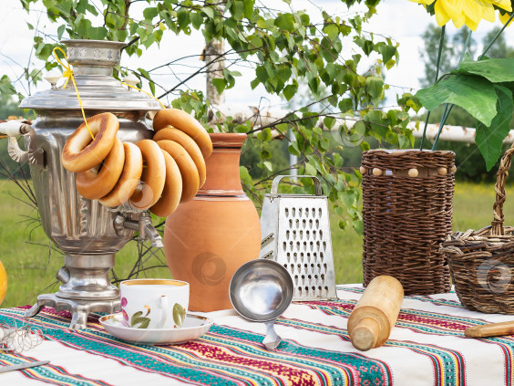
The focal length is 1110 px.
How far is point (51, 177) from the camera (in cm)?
171.8
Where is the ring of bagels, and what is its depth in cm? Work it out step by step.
Pixel: (138, 161)
Edges: (62, 163), (204, 161)
Size in the image = √((204 - 62)² + (163 - 161)²) = 142 px
True size ≈ 21.0 cm
Depth = focal length × true size / size in the image = 1110 × 21.0 / 142 = 164.2 cm
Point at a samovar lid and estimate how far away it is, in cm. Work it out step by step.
Pixel: (91, 82)
Edges: (22, 100), (153, 99)
Size in the image = √((153 - 22)² + (100 - 99)²) = 131 px
True size ≈ 20.9 cm
Depth = focal length × true size / size in the image = 1110 × 20.9 / 131 = 177.1 cm
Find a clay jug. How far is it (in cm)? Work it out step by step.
Pixel: (213, 230)
Edges: (199, 310), (231, 133)
Size in the image = √((231 - 199)² + (310 - 133)²) = 180 px
True size ≈ 29.5 cm
Depth = focal length × true size / size in the image = 1110 × 29.5 / 180 = 181.9 cm
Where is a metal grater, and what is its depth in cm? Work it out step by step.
Pixel: (300, 240)
Edges: (279, 175), (319, 298)
Size in the image = √((319 - 279)² + (298 - 175)²) = 129 px
True size ≈ 22.7 cm
Depth = focal length × true size / size in the image = 1110 × 22.7 / 129 = 195.3 cm
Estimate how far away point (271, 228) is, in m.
1.942
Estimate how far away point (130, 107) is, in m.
1.731
